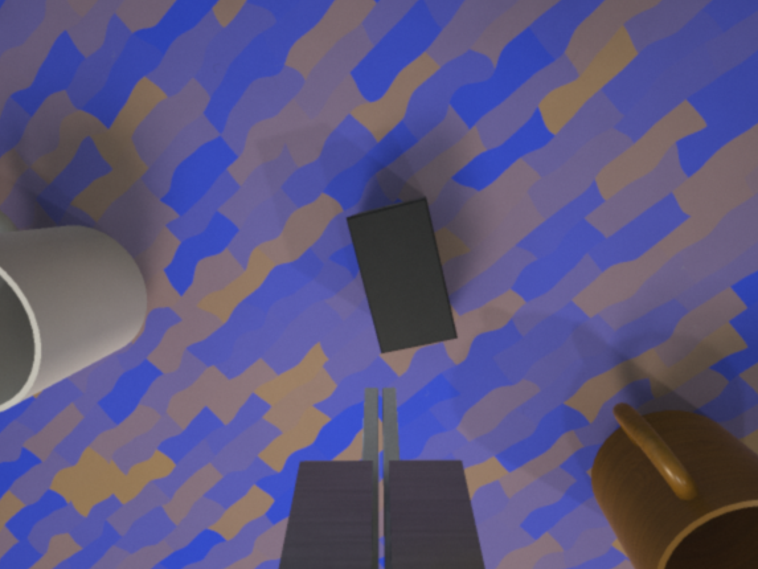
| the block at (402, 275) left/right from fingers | 12 millimetres to the right. |
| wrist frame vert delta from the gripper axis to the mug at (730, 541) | 176 millimetres down. |
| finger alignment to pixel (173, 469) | 143 millimetres to the left / 178 millimetres down. |
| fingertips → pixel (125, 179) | 238 millimetres. |
